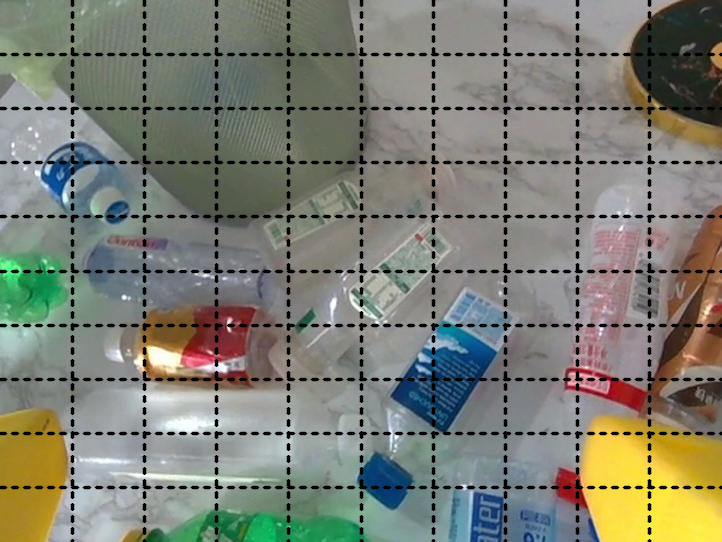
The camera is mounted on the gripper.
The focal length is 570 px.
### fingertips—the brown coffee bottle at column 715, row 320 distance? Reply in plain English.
The brown coffee bottle at column 715, row 320 sits 33.6 cm from the gripper's fingertips.

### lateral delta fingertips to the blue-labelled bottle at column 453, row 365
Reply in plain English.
The lateral shift required before the jaws line up with the blue-labelled bottle at column 453, row 365 is 8.0 cm to the right.

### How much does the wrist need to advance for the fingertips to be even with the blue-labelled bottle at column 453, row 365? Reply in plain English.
Looking down the gripper's axis, the fingertips are behind the blue-labelled bottle at column 453, row 365 by 21.9 cm.

